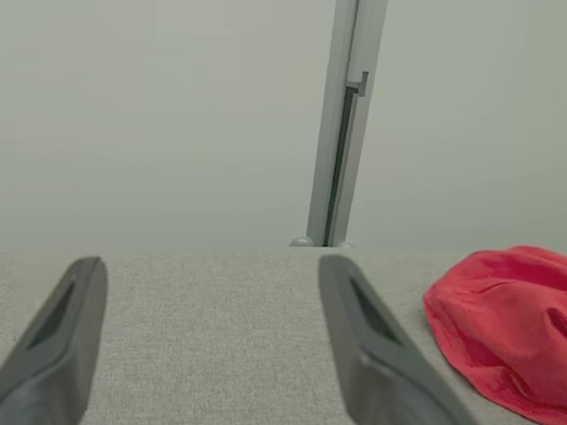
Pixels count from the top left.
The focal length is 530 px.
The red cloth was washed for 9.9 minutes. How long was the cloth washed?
9.9 minutes

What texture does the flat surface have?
It has a fine, speckled grey texture.

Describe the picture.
Two gripper fingers reach over a speckled grey surface with a crumpled red cloth at the right, in front of pale panels and a metal frame.

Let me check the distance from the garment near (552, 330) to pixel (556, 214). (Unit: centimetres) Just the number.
66.5

